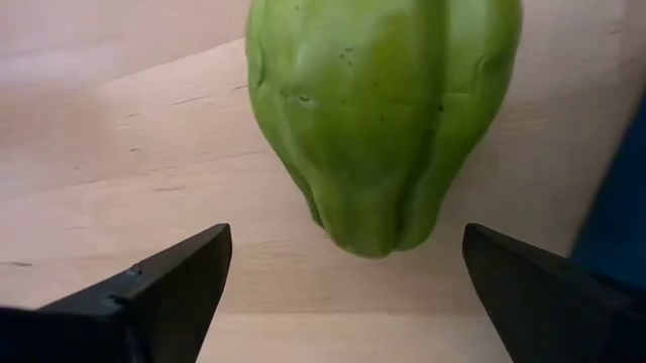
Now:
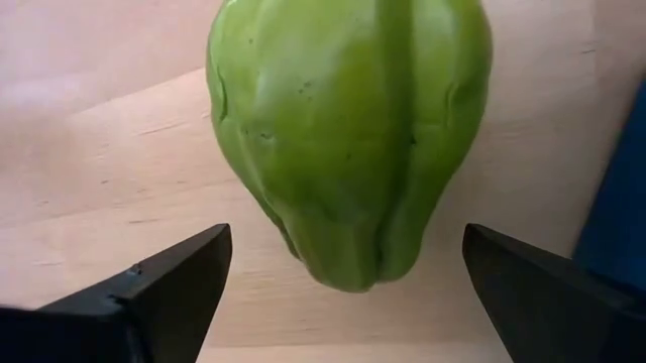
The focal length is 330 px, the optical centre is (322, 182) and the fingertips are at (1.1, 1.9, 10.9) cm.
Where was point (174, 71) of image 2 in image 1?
[206, 43]
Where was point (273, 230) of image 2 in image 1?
[293, 199]
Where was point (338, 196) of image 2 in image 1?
[368, 159]
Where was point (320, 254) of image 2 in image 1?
[344, 219]
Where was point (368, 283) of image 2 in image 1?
[386, 251]
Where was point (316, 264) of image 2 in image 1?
[338, 230]
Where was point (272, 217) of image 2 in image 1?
[298, 182]
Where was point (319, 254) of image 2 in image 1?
[343, 219]
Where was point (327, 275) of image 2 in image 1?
[349, 241]
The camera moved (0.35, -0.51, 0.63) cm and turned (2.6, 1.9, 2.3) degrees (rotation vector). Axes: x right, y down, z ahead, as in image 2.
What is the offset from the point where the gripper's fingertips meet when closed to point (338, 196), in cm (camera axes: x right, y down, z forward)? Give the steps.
Same point in image 1: (368, 159)
Lens distortion: small
Corrected for the turn = (368, 159) rotated by (-2.6, -1.9, -2.3) degrees = (356, 172)
Shift in y = 172 - 196 = -24 px
Pixels from centre = 172 - 182 = -10 px
Depth = (focal length · move down - pixels from centre · move ahead) / shift = (330 · (-0.51) - (-10) · 0.63) / (-24) = (-168.3 - (-6.3)) / (-24) = -162 / (-24) = 6.8 cm
Right of the camera = (x - centre x) · depth / focal length = (338 - 322) · 6.8 / 330 = 0.3 cm
Down from the camera = (y - centre y) · depth / focal length = (196 - 182) · 6.8 / 330 = 0.3 cm
Offset = (right, down, depth) - fingertips = (0.3, 0.3, 6.8) - (1.1, 1.9, 10.9) = (-0.8, -1.6, -4.1) cm
If I closed now, would that point be between the fingertips? no
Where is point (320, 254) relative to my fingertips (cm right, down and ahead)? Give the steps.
Same point in image 1: (344, 219)
Lens distortion: small
Corrected for the turn = (344, 219) rotated by (-2.6, -1.9, -2.3) degrees = (335, 233)
Shift in y = 233 - 254 = -21 px
Pixels from centre = 233 - 182 = 51 px
Depth = (focal length · move down - pixels from centre · move ahead) / shift = (330 · (-0.51) - 51 · 0.63) / (-21) = (-168.3 - 32.13) / (-21) = -200.43 / (-21) = 9.5 cm
Right of the camera = (x - centre x) · depth / focal length = (320 - 322) · 9.5 / 330 = -0.1 cm
Down from the camera = (y - centre y) · depth / focal length = (254 - 182) · 9.5 / 330 = 2.1 cm
Offset = (right, down, depth) - fingertips = (-0.1, 2.1, 9.5) - (1.1, 1.9, 10.9) = (-1.2, 0.2, -1.4) cm
If I closed now, would that point be between the fingertips? yes
